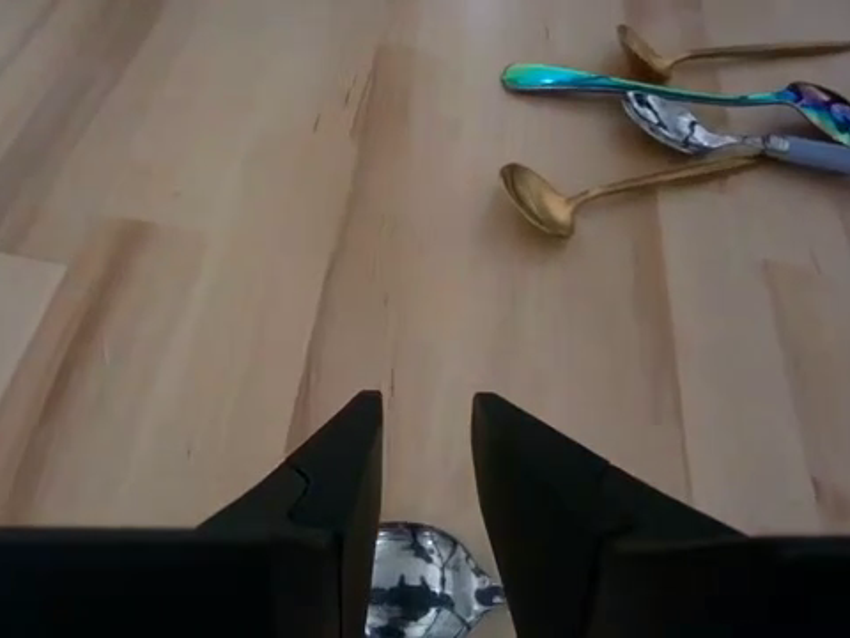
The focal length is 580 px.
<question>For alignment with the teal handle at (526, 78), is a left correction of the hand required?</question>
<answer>Nope.</answer>
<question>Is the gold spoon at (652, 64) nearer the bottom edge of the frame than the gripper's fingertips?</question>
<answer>Nope.</answer>
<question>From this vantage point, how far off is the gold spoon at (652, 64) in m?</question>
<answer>0.300</answer>
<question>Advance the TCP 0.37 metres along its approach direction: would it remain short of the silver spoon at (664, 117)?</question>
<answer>Nope.</answer>
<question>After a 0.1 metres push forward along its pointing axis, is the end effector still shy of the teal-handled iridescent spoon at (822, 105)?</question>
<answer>Yep.</answer>
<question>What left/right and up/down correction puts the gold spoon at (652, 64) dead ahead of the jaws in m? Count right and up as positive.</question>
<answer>0.131, 0.082</answer>
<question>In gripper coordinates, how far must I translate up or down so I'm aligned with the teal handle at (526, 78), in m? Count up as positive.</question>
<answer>0.073</answer>
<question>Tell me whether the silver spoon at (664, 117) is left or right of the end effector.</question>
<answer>right</answer>
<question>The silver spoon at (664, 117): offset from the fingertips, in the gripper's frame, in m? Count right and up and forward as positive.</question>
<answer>0.125, 0.055, 0.196</answer>
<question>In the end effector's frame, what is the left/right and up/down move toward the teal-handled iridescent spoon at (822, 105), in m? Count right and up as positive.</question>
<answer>0.211, 0.062</answer>
